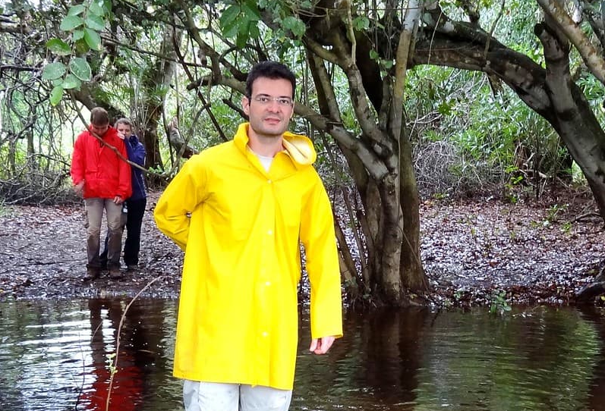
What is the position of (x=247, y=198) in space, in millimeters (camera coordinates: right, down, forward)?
(-256, -31, 4095)

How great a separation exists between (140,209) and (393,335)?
13.1 feet

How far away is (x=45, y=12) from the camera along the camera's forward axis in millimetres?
6969

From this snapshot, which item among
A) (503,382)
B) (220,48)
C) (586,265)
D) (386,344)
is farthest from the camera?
(220,48)

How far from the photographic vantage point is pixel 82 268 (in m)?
10.7

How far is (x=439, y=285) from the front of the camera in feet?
31.1

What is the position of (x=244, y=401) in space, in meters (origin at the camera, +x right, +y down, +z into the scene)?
(-0.29, 0.99, 4.30)

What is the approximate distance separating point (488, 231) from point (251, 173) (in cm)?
964

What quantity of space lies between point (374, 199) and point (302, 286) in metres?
1.72

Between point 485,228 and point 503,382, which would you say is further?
point 485,228

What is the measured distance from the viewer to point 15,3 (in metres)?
6.81

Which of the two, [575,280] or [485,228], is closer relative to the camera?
[575,280]

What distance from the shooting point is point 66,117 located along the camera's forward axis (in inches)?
340

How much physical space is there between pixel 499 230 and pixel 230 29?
8842mm

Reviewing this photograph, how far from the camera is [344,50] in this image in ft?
23.6

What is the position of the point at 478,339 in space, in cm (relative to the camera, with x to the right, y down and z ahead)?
(154, 117, 736)

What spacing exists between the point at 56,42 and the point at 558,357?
480cm

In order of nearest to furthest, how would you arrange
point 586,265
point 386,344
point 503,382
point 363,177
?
point 503,382
point 386,344
point 363,177
point 586,265

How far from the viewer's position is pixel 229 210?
4080mm

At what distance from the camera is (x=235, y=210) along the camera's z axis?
4079 mm

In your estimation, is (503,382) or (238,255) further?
(503,382)

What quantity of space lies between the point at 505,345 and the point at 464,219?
23.8 feet

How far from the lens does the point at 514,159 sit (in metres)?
15.8
